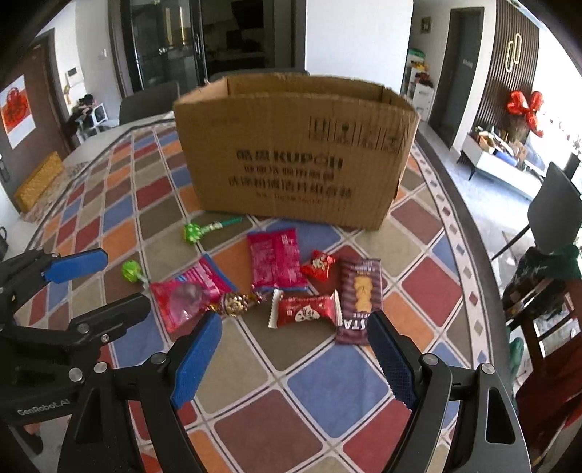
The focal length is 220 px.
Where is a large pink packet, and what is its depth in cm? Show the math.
Location: (273, 250)
Edge pixels: (252, 264), (299, 259)
Size in the image = √((299 − 252)² + (264 − 259)²) = 47 px
True size ≈ 4.7 cm
Distance = focal length × true size / size in the image = 220 × 4.7 / 47 = 22.0 cm
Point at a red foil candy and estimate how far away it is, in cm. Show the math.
Location: (287, 309)
Edge pixels: (271, 308), (340, 308)
Size in the image = 340 − 271 = 69 px
True size ≈ 6.2 cm
Distance = focal length × true size / size in the image = 220 × 6.2 / 69 = 19.8 cm
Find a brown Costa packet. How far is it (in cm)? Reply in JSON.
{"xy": [360, 275], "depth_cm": 21.7}
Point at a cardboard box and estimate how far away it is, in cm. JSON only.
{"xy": [298, 146], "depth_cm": 18.7}
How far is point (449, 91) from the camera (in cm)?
198.4
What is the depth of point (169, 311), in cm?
17.8
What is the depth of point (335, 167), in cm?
19.8
